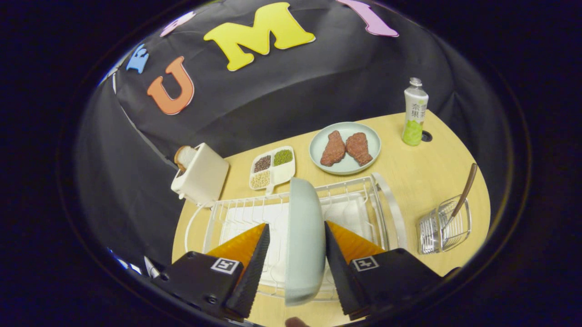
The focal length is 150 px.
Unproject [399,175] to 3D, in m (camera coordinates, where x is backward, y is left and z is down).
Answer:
(-0.284, -0.248, 0.025)

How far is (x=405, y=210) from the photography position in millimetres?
225

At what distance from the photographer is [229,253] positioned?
0.267 ft

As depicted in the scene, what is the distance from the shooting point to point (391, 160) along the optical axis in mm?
323

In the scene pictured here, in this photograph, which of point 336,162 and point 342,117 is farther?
point 342,117

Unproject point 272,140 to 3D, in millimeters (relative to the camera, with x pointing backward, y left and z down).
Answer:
(-650, 103, -138)

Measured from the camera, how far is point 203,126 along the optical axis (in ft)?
1.824

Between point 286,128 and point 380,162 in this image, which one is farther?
point 286,128

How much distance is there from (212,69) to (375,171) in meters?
0.670

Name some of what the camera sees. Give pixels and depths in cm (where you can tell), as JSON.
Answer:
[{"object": "white wire dish rack", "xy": [363, 200]}, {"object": "upright pale-green round plate", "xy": [304, 236], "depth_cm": 9.8}]

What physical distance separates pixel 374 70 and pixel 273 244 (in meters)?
0.722

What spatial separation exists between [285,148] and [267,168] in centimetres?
10.4

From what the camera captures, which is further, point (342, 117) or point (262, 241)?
point (342, 117)

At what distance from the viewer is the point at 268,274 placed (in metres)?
0.217

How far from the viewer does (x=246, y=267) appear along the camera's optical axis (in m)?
0.068

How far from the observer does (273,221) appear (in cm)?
31.1

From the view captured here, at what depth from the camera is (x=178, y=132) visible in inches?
21.74

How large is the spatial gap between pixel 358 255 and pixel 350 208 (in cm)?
21.4
